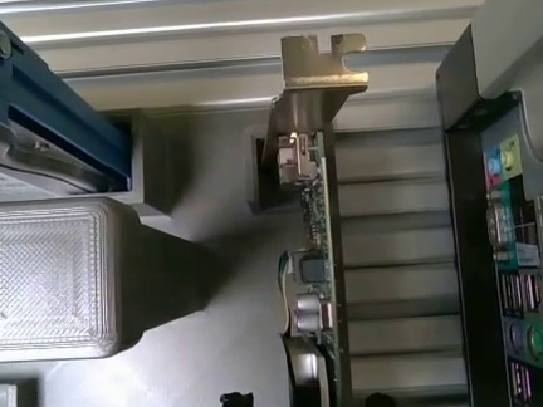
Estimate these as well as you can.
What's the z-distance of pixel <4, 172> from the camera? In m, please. 0.155
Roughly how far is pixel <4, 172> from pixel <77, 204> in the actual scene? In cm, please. 8.5
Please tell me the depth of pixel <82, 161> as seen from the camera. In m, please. 0.165
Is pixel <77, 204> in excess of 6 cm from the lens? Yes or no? yes
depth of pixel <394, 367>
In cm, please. 22.1
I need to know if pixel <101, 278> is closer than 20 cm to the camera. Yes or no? yes
